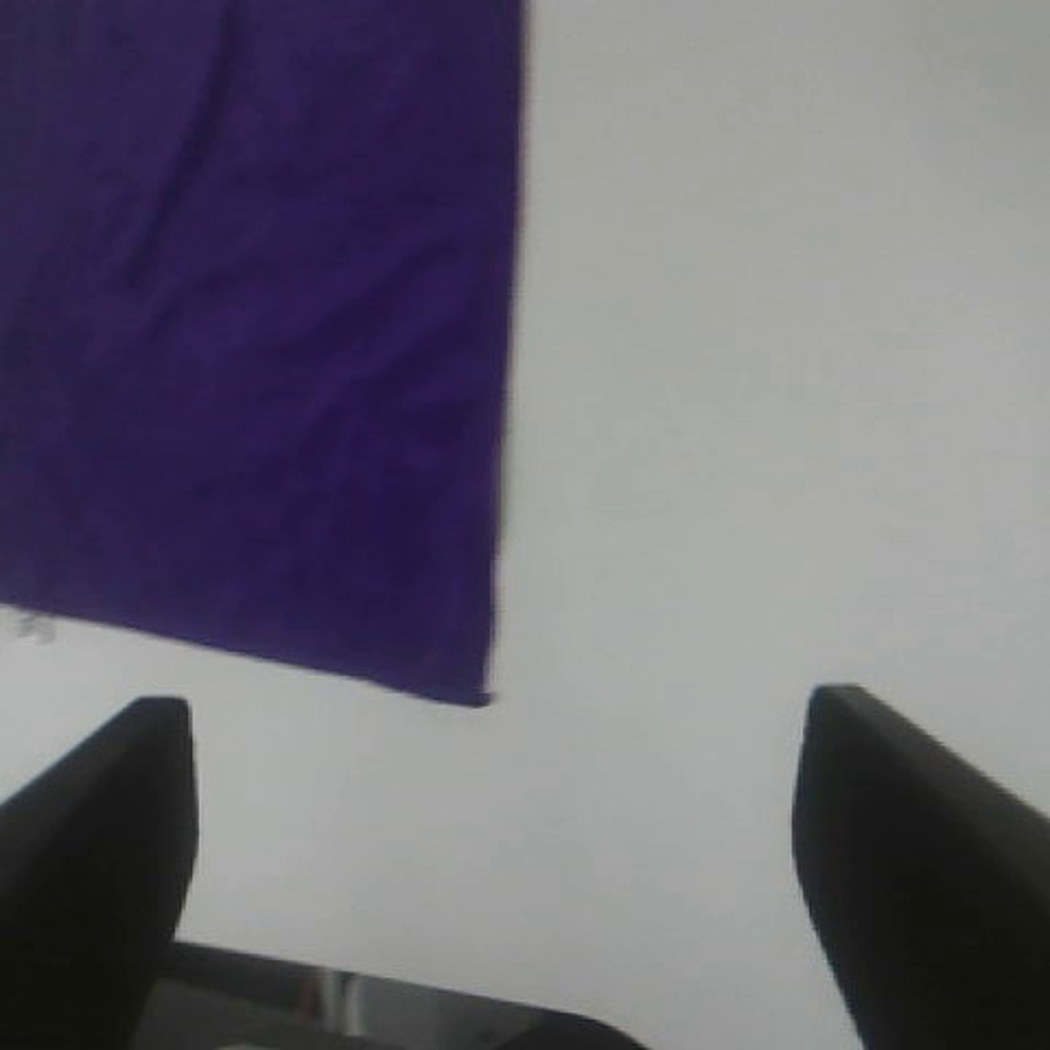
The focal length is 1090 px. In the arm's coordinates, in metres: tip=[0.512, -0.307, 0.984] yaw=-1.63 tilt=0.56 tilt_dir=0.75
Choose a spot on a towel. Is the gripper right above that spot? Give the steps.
Towel: pixel (230, 329)
Spot straight below the gripper: (788, 597)
Offset right in the image ~ -0.212 m
Offset up in the image ~ 0.095 m
Image right, in the arm's axes = (cos(yaw), sin(yaw)) = (cos(-1.63), sin(-1.63)) = (-0.059, -0.998)
Image up, in the arm's axes = (-sin(yaw), cos(yaw)) = (0.998, -0.059)
Move = offset right * image right + offset up * image up = -0.212 * (-0.059, -0.998) + 0.095 * (0.998, -0.059) = (0.107, 0.206) m
New position = tip + move = (0.512, -0.307) + (0.107, 0.206) = (0.619, -0.101) m
Length of the move = sqrt(0.107**2 + 0.206**2) = 0.232 m
Lined up (within 0.02 m)? 0.232 >= 0.02, so no
